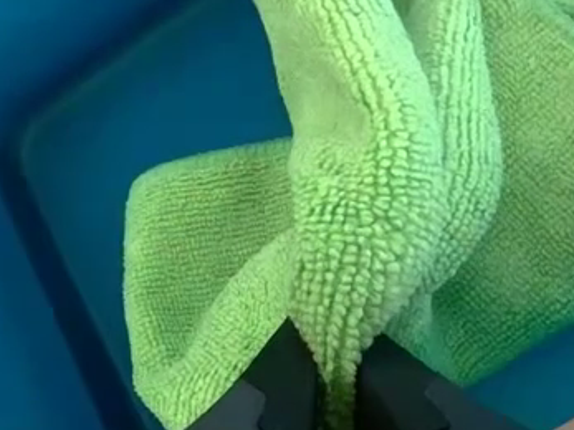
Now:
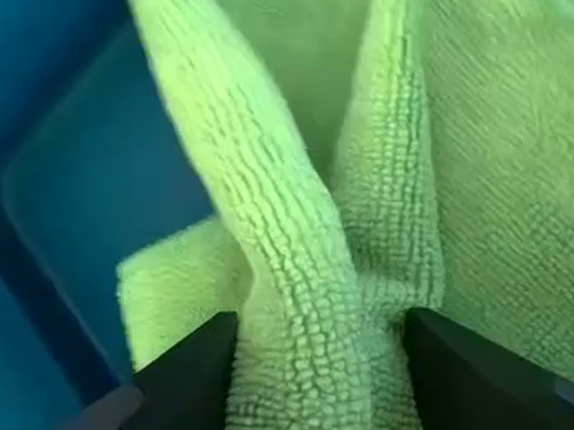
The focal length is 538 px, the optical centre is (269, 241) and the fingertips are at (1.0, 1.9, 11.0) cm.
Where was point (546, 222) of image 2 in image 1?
[519, 160]
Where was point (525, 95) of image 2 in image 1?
[511, 66]
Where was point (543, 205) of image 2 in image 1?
[517, 147]
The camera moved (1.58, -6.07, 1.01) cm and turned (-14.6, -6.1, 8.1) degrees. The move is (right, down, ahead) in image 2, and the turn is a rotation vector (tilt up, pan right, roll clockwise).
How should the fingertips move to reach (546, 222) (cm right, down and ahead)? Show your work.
Match in image 1: (519, 160)
Lens distortion: small
Corrected for the turn = (519, 160) rotated by (14.6, 6.1, -8.1) degrees = (592, -44)
Parallax in y = -44 - 222 = -266 px
Pixels from centre = -44 - 241 = -285 px
Depth = (focal length * move down - pixels from centre * move ahead) / parallax = (538 * (-6.07) - (-285) * 1.01) / (-266) = (-3265.66 - (-287.85)) / (-266) = -2977.81 / (-266) = 11.2 cm
Right of the camera = (x - centre x) * depth / focal length = (546 - 269) * 11.2 / 538 = 5.8 cm
Down from the camera = (y - centre y) * depth / focal length = (222 - 241) * 11.2 / 538 = -0.4 cm
From the fingertips = (right, down, depth) - fingertips = (5.8, -0.4, 11.2) - (1.0, 1.9, 11.0) = (4.8, -2.3, 0.2) cm
Would closing now pinch that exact spot? no
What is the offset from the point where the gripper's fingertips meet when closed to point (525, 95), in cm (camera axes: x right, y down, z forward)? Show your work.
Match in image 1: (511, 66)
Lens distortion: small
Corrected for the turn = (511, 66) rotated by (14.6, 6.1, -8.1) degrees = (581, -166)
Parallax in y = -166 - 95 = -261 px
Pixels from centre = -166 - 241 = -407 px
Depth = (focal length * move down - pixels from centre * move ahead) / parallax = (538 * (-6.07) - (-407) * 1.01) / (-261) = (-3265.66 - (-411.07)) / (-261) = -2854.59 / (-261) = 10.9 cm
Right of the camera = (x - centre x) * depth / focal length = (525 - 269) * 10.9 / 538 = 5.2 cm
Down from the camera = (y - centre y) * depth / focal length = (95 - 241) * 10.9 / 538 = -3.0 cm
From the fingertips = (right, down, depth) - fingertips = (5.2, -3.0, 10.9) - (1.0, 1.9, 11.0) = (4.2, -4.9, -0.1) cm
Would closing now pinch that exact spot? no
